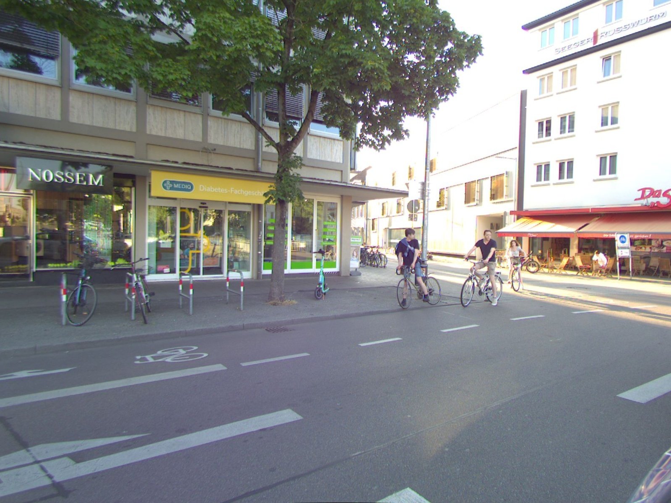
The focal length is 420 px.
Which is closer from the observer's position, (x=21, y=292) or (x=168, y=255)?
(x=21, y=292)

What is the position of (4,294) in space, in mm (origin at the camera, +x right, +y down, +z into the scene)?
(-7365, 926, 9427)

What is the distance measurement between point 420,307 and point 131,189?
8378mm

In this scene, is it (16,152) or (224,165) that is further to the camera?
(224,165)

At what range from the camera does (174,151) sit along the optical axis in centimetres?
1257

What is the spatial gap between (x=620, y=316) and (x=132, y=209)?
12204mm

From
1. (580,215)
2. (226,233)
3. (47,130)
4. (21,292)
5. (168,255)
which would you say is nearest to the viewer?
(21,292)

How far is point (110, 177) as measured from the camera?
10.2 meters

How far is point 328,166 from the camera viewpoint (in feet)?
51.1

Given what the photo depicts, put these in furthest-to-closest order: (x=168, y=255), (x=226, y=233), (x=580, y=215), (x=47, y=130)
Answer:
(x=580, y=215), (x=168, y=255), (x=226, y=233), (x=47, y=130)

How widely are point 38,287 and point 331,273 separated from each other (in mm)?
8986

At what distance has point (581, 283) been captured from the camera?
1580 cm

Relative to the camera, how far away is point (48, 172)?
9.51 m

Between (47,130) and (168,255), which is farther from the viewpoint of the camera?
(168,255)

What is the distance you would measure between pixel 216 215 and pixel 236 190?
5.17 m

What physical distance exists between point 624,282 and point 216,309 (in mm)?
15836

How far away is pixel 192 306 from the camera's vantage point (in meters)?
8.27

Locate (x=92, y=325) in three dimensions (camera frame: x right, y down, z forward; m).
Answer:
(-4.01, 1.17, 6.97)

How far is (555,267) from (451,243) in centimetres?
1586

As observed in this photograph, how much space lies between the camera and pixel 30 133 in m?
10.6

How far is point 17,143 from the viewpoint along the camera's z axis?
8881 millimetres

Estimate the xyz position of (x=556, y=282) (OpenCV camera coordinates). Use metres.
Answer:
(8.64, 1.16, 16.13)

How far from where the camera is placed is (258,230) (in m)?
13.9
